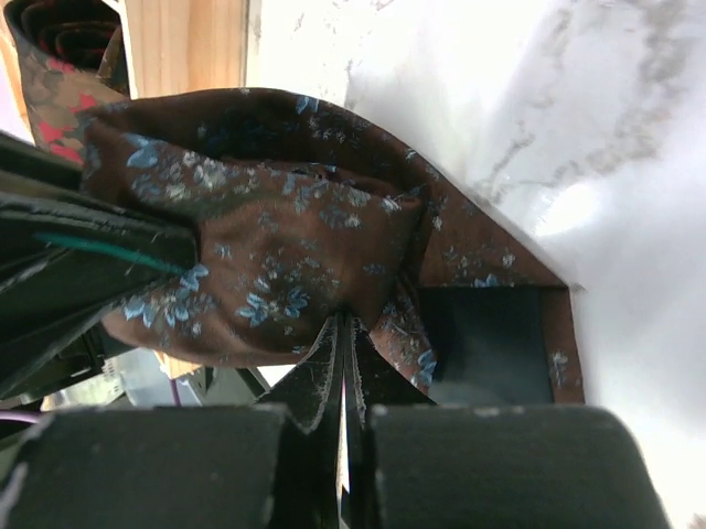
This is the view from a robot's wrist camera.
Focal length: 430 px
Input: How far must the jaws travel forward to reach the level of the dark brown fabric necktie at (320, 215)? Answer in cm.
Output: 0.6 cm
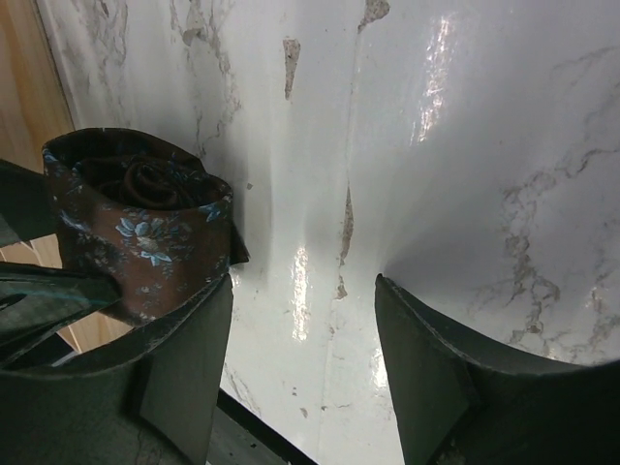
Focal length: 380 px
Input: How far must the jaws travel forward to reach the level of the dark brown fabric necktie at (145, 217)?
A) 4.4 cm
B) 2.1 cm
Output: B)
